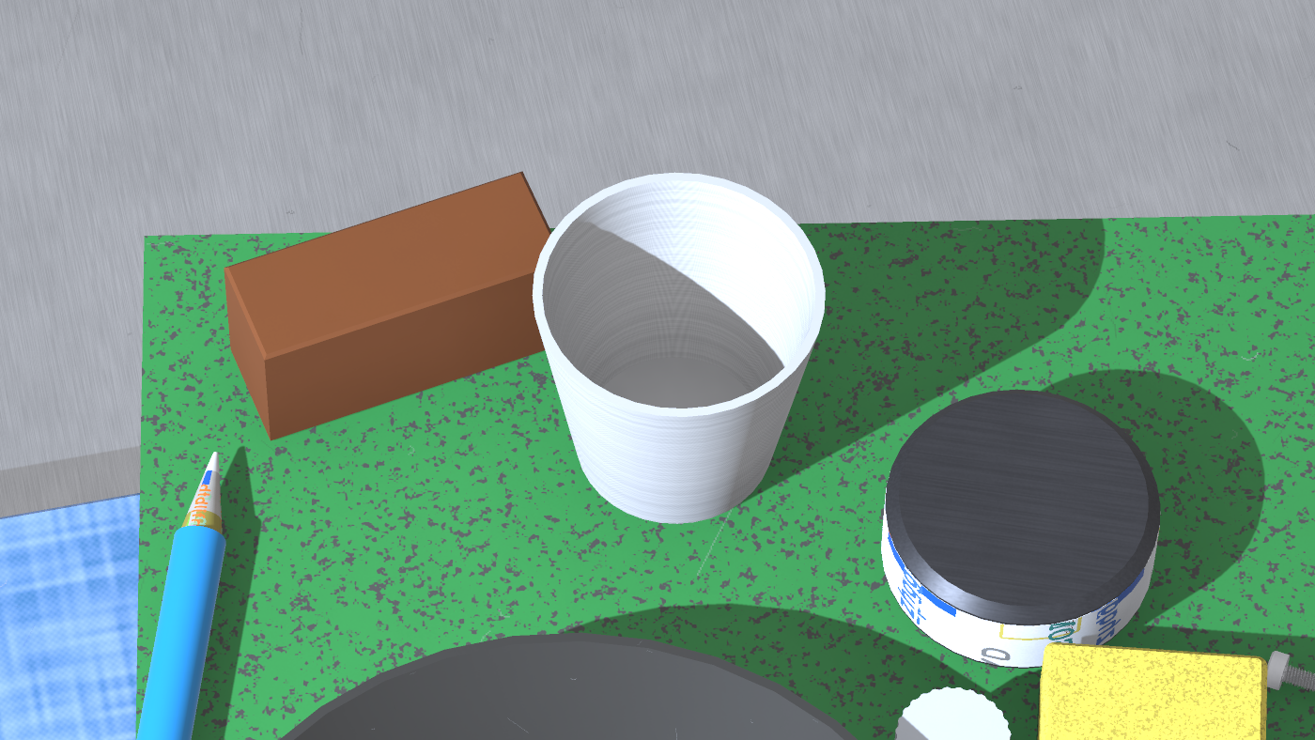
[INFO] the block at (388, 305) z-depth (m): 1.89
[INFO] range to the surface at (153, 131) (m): 2.98
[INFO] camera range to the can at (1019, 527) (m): 1.87
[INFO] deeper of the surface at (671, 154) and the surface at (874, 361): surface at (671, 154)
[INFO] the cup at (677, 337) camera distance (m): 1.93
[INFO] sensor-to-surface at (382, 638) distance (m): 1.89
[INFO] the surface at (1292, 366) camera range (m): 1.95
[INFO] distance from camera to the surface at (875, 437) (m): 1.93
